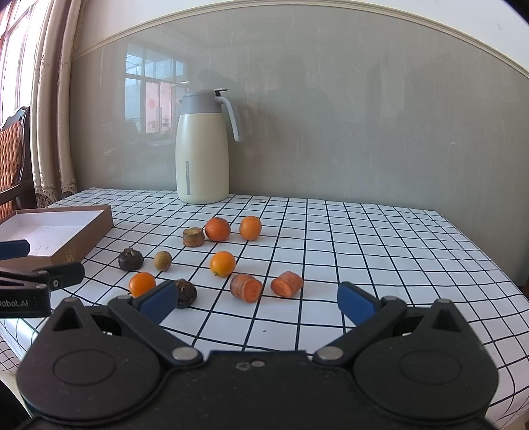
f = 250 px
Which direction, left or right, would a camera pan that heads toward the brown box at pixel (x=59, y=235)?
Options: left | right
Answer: left
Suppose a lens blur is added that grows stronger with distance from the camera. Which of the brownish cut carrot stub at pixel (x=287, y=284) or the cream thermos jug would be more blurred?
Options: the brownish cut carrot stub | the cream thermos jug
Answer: the cream thermos jug
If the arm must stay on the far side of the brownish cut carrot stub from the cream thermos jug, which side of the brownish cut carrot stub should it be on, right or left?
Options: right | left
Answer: right
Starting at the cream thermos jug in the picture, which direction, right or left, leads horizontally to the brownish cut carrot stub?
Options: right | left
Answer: right
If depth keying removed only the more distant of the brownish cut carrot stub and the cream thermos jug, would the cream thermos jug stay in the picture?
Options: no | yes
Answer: no
